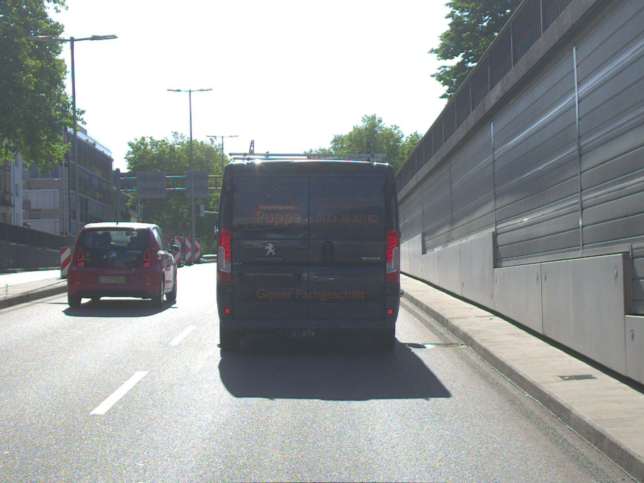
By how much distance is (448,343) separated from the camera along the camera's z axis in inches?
674

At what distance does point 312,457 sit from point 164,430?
5.36 ft

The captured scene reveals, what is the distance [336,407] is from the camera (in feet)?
37.1

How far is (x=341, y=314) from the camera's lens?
1466 cm

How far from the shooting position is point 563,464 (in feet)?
28.4

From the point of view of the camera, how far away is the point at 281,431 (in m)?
10.1

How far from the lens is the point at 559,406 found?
10.8 metres

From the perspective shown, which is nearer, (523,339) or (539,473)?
(539,473)

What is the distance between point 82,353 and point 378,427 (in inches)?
248

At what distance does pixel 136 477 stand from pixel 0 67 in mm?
61406

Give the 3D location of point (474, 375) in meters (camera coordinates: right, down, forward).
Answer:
(1.51, 1.32, 13.67)

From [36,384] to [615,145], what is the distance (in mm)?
5614

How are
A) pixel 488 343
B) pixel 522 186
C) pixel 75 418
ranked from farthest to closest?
1. pixel 522 186
2. pixel 488 343
3. pixel 75 418

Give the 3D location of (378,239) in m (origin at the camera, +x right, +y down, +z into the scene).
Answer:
(0.61, -0.02, 14.64)

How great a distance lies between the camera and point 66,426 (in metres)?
10.3

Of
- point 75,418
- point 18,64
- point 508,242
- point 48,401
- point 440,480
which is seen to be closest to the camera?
point 440,480

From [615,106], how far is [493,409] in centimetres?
286

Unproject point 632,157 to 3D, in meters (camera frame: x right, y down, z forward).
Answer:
(2.54, -0.68, 11.28)

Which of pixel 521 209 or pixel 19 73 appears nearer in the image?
pixel 521 209

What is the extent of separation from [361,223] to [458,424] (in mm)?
4575

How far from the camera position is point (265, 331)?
47.7 ft

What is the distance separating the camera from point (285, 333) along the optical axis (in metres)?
14.5

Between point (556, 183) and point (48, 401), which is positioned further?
point (556, 183)
